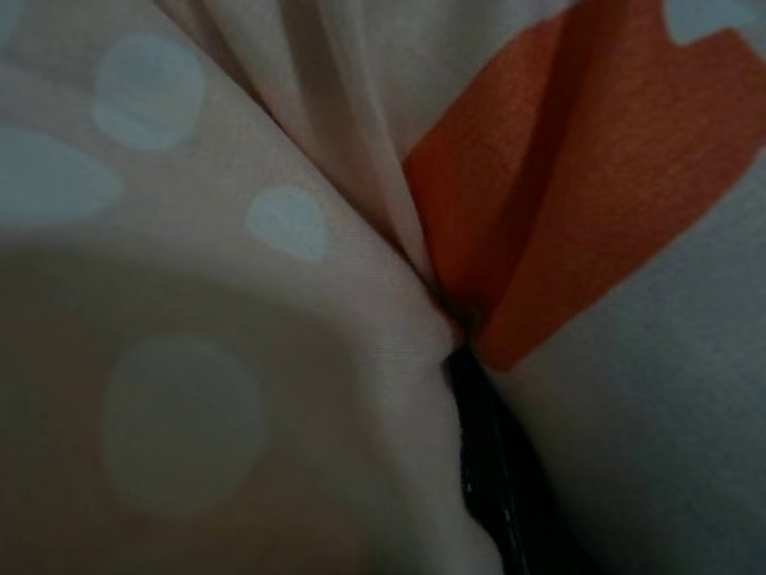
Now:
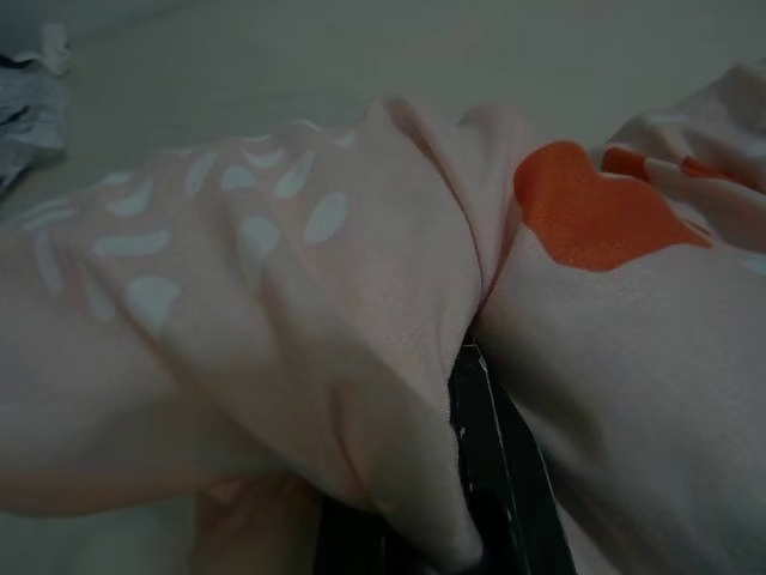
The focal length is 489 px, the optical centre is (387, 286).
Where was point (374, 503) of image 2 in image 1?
moved
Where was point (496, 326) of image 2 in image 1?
moved
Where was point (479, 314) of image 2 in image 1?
moved
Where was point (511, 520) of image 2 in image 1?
on the gripper
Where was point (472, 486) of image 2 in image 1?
on the gripper
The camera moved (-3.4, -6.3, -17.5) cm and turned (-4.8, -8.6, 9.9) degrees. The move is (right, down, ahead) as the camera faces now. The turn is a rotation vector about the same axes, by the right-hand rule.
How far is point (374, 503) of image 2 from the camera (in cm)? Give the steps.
Match in image 1: it moved, so can't triangulate
Depth by eye ≈ 6.5 cm
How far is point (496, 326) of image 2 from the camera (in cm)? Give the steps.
Match in image 1: it moved, so can't triangulate
Depth by eye ≈ 8.7 cm
